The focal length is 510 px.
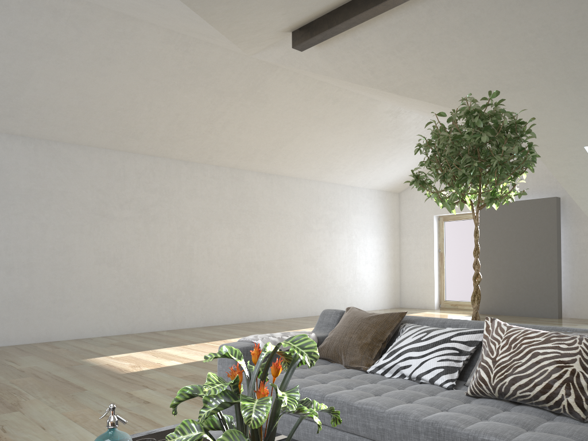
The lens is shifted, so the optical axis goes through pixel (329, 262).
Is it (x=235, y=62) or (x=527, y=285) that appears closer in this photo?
(x=235, y=62)

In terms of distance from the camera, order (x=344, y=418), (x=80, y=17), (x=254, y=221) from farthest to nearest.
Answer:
1. (x=254, y=221)
2. (x=80, y=17)
3. (x=344, y=418)

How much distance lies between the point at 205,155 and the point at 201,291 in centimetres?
227

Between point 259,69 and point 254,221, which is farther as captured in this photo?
point 254,221

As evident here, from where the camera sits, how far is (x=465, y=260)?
11307 mm

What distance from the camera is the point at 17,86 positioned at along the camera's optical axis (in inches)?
235

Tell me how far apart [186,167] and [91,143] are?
1543 millimetres

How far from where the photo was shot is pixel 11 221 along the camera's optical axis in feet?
21.9

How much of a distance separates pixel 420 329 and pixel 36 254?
613cm

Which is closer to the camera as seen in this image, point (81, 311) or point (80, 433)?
point (80, 433)

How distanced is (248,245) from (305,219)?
1505 mm

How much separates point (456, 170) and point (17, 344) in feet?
20.8

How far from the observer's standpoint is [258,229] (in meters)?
9.45

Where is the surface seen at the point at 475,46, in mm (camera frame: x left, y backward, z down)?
(-1535, -5342, -2270)

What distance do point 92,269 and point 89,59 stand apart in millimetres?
2951

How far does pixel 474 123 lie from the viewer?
2778mm

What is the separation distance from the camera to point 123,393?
4.01 m

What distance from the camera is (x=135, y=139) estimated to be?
296 inches

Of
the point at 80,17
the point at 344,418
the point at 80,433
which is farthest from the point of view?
the point at 80,17

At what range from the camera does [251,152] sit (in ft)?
28.7

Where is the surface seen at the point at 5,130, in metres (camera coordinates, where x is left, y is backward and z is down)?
(4.19, -6.59, -1.72)

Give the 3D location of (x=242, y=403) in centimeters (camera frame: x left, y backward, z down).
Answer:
(19, -113, 31)

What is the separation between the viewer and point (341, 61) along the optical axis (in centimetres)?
614
